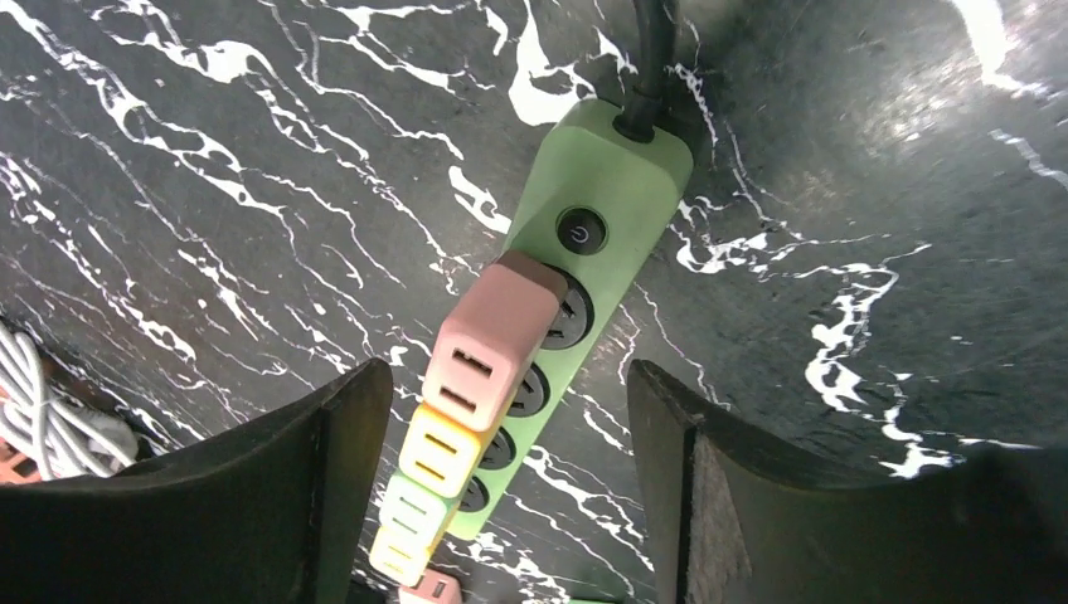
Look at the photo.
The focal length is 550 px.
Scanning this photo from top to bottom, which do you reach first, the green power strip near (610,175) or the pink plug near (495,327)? the green power strip
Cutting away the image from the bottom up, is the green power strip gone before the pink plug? no
